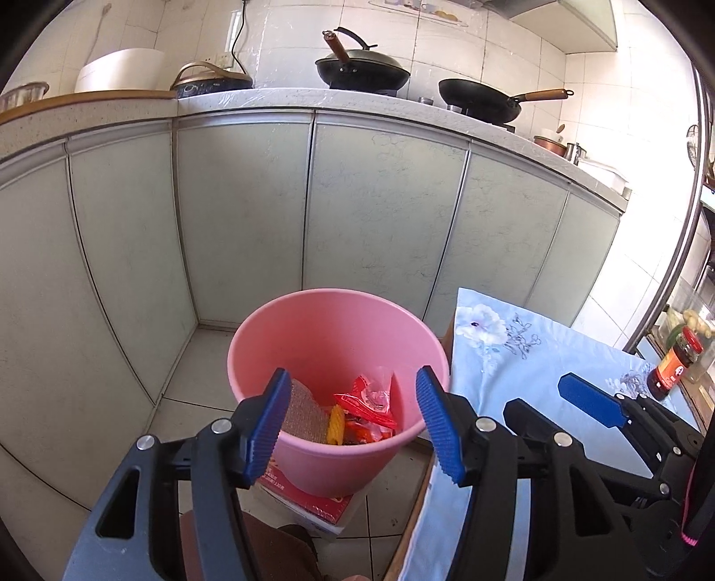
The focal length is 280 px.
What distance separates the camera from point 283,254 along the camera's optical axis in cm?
74.0

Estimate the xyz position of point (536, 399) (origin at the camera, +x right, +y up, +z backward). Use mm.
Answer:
(207, -110, -252)

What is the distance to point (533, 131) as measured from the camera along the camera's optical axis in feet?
3.200

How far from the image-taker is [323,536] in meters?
0.404

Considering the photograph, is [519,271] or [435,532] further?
[519,271]

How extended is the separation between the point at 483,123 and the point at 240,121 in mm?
598

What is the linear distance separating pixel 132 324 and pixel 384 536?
75.0 cm

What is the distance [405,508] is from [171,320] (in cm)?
80.4

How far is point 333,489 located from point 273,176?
0.659 metres

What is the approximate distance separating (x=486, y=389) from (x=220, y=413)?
2.240 feet

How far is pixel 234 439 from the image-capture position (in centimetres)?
7.0

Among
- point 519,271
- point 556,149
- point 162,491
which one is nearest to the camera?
point 162,491

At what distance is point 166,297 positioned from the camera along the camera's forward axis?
25.11 inches

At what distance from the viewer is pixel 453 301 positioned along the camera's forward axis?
86.1cm

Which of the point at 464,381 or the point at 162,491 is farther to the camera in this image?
the point at 464,381

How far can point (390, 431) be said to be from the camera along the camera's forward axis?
32.4 cm

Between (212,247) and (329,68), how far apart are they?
2.176ft

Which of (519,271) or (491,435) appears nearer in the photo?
(491,435)

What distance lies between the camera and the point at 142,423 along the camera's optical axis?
1.623 ft

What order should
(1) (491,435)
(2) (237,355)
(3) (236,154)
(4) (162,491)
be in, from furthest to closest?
1. (3) (236,154)
2. (2) (237,355)
3. (1) (491,435)
4. (4) (162,491)

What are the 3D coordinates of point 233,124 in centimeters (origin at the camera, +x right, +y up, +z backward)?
(-29.7, 43.5, -51.9)

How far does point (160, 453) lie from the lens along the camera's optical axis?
57 mm

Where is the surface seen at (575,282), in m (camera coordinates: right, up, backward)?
(0.876, 0.084, -0.840)
